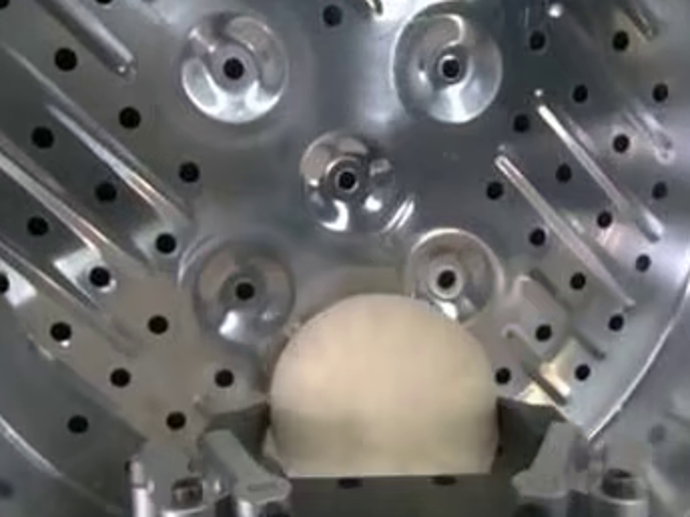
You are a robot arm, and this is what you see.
Q: Tell me the distance from the viewpoint to the surface at column 173, row 467. Answer in a sentence.
A: The surface at column 173, row 467 appears at a camera distance of 6.4 in.
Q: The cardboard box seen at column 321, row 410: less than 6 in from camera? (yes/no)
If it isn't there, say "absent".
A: absent
Q: Find the perforated tray. Give the pixel, then the depth in inches. If it isn't there, say "absent".
A: column 85, row 157, 8.4 in
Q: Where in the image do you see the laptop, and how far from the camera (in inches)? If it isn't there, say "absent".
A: absent
